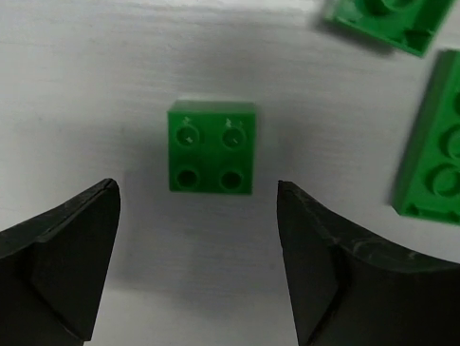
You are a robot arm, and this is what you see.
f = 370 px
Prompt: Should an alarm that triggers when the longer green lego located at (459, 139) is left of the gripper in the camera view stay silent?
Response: yes

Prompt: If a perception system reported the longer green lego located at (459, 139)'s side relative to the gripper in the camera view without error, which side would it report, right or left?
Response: right

